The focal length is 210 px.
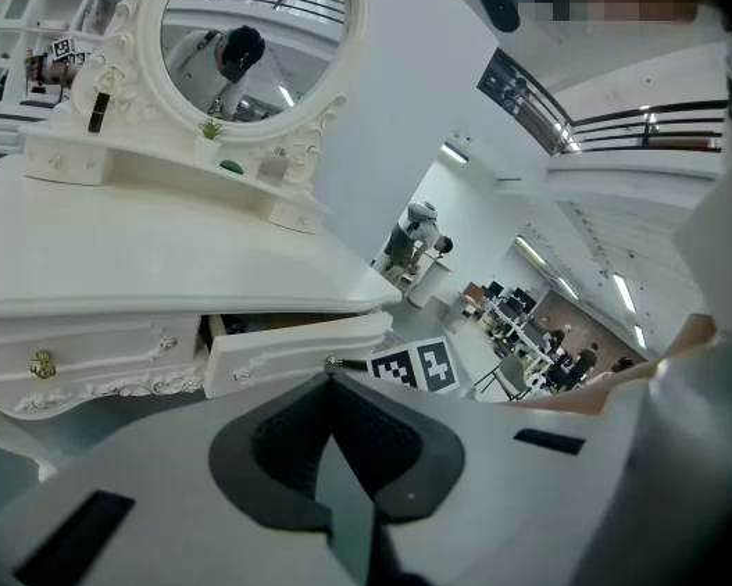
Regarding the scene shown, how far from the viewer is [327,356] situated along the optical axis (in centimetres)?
35.0

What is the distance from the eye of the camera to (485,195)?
3.366 metres

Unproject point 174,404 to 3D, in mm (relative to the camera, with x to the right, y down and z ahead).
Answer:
(-305, 197, 243)

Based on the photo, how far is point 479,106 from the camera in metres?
1.802

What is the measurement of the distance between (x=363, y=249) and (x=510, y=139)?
2.754m

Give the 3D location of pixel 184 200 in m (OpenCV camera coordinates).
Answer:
(-0.381, -0.191, 0.317)

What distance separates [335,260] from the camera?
0.525 meters

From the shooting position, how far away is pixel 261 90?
342mm

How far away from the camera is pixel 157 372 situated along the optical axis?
0.208 m

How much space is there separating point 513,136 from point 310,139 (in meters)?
2.927

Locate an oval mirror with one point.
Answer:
(257, 34)

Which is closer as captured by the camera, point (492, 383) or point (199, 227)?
point (199, 227)

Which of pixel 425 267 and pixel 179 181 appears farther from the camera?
pixel 425 267

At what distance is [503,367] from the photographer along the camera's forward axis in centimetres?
234.5

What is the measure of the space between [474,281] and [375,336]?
13.943ft

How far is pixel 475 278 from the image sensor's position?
404.6 cm

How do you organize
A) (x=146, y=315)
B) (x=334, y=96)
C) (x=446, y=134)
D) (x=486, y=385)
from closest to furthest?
(x=146, y=315) < (x=334, y=96) < (x=446, y=134) < (x=486, y=385)

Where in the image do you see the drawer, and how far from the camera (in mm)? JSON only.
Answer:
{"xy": [297, 347], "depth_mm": 292}

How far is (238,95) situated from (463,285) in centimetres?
437.3
